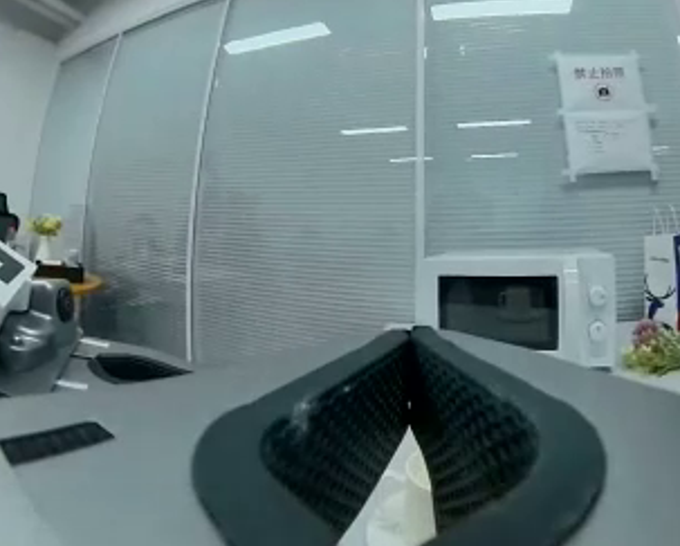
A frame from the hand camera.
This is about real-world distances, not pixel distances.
Question: What distance is there between pixel (182, 268) and pixel (443, 117)? Tell me briefly.
Answer: Looks like 53.9 inches.

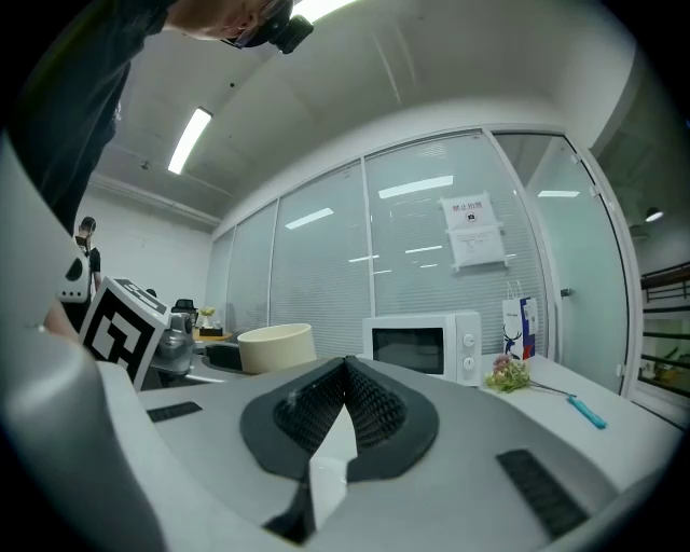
Question: What distance is there between pixel (432, 139) and pixel (288, 234)? Tell me briefly.
Answer: Looks like 61.5 inches.

